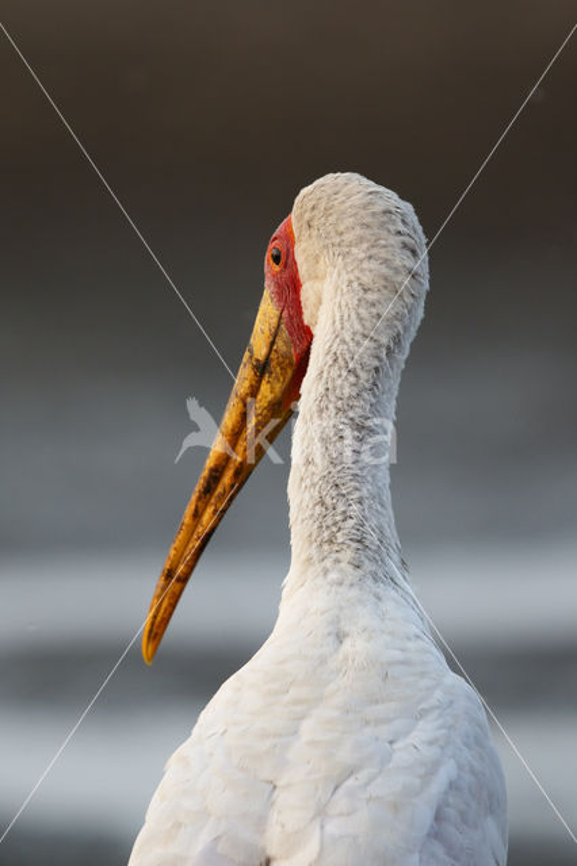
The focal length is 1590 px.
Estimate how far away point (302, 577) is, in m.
0.959
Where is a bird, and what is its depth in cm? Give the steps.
Location: (347, 589)
Endpoints: (325, 865), (331, 177)
Size in pixels = sqrt((331 - 325)**2 + (865 - 177)**2) = 688 px
True size ~ 39.0 cm
Depth = focal length * true size / size in pixels = 1590 * 39.0 / 688 = 90.1 cm
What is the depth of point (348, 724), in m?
0.862
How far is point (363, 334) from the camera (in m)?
0.985
